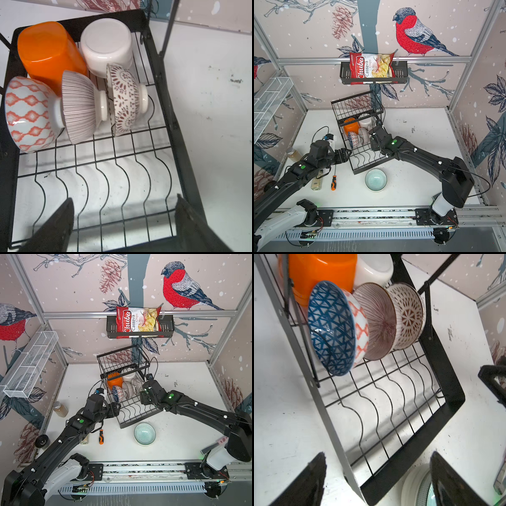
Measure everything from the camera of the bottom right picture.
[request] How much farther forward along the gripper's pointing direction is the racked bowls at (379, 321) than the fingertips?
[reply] 220 mm
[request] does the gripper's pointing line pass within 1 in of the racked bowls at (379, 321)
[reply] no
